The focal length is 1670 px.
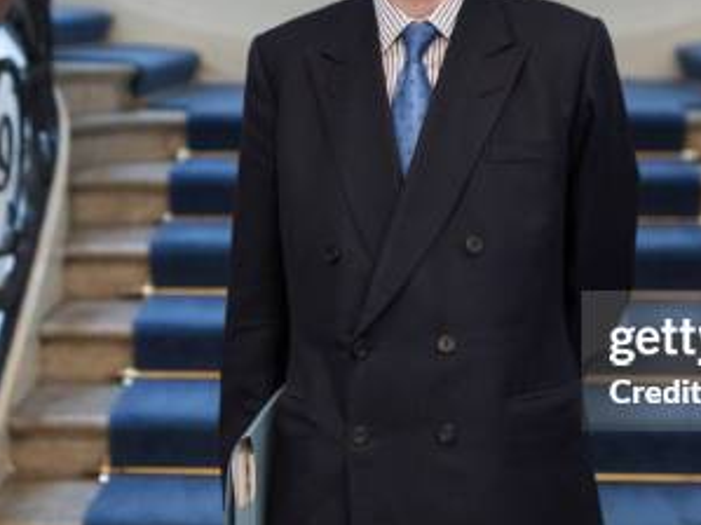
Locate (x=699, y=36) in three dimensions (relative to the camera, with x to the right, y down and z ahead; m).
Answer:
(1.28, -0.83, 6.01)

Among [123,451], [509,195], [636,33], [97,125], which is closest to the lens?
[509,195]

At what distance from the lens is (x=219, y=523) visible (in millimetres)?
3761

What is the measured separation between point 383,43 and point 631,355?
98cm

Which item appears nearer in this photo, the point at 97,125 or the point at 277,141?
the point at 277,141

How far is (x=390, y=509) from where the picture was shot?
1.90 m

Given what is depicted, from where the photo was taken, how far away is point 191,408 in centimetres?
405

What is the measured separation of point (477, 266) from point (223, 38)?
14.5 ft

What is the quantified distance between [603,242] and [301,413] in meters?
0.43

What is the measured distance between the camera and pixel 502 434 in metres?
1.91

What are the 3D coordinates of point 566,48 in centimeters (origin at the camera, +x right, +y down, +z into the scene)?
(25, -25, 195)

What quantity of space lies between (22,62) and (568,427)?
3065 millimetres

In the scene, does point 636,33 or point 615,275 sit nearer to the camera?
point 615,275

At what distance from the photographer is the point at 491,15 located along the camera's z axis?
1941 mm

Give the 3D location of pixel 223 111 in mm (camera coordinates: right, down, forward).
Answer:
(-389, -466, 5160)

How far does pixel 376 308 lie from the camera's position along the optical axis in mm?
1865

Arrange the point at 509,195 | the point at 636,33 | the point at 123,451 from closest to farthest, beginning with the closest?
the point at 509,195, the point at 123,451, the point at 636,33

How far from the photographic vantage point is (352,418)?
6.23ft

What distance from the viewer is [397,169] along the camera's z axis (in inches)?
74.8

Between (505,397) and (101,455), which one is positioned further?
(101,455)

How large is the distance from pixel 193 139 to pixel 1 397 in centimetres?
128

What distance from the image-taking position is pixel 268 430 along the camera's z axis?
198cm

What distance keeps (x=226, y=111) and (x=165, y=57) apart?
659mm
